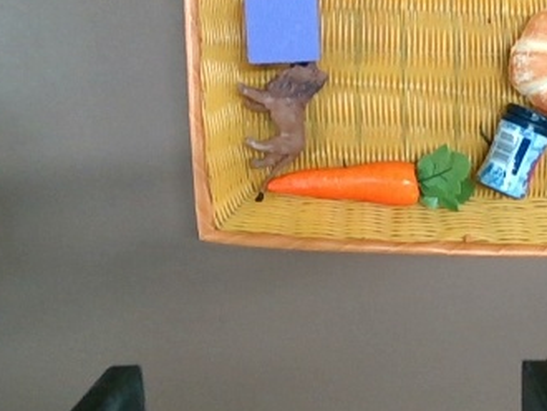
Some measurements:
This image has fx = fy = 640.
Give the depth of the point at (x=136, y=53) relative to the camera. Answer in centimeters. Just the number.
61.7
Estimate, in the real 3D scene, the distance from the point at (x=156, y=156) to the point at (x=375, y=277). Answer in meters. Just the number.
0.240
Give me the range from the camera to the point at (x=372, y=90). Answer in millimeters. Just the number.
585
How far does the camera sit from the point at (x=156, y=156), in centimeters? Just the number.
63.5
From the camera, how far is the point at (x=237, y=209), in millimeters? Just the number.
595
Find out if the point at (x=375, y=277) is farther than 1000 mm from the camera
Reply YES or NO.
NO
